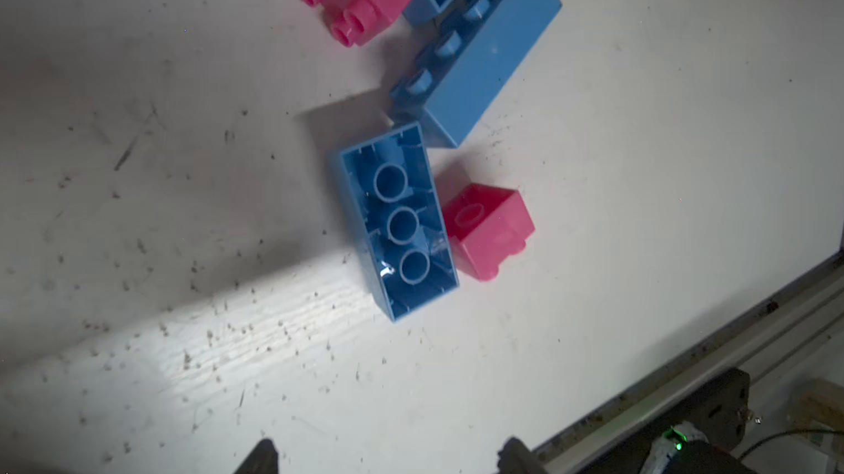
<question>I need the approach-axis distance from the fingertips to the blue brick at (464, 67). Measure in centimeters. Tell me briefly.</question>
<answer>The blue brick at (464, 67): 7.4 cm.</answer>
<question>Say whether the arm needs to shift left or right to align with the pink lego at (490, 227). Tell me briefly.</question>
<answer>Right, as far as I can tell.</answer>
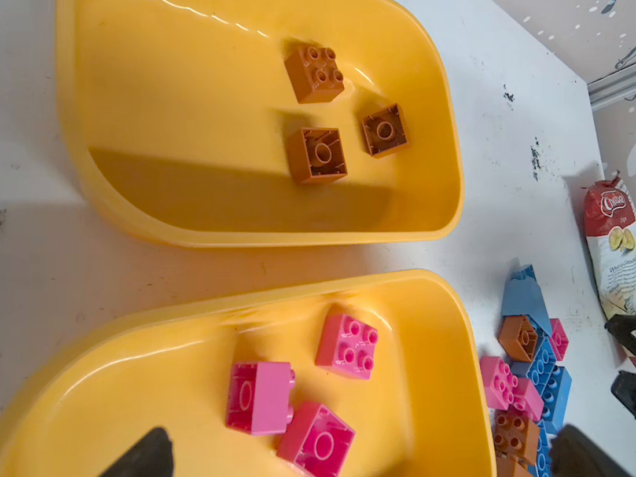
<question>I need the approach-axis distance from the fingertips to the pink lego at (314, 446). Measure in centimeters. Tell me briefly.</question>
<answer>The pink lego at (314, 446): 7.7 cm.</answer>
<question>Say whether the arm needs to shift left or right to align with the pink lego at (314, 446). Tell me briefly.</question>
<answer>Left, as far as I can tell.</answer>
